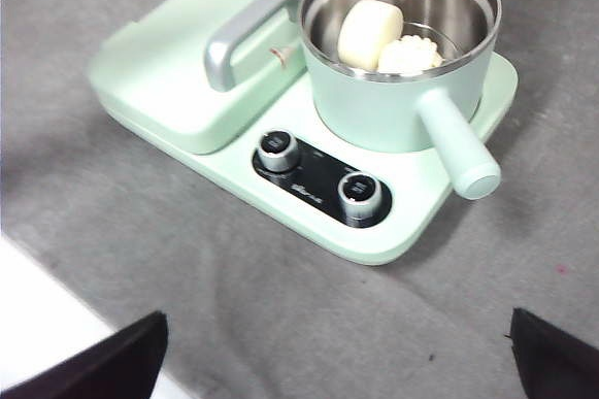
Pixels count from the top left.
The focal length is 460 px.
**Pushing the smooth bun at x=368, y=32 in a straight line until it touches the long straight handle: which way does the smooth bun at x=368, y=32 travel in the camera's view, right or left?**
right

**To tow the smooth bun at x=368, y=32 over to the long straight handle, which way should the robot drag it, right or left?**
right

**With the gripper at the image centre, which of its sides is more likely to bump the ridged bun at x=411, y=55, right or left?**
right

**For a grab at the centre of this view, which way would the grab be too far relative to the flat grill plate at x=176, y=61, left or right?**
right

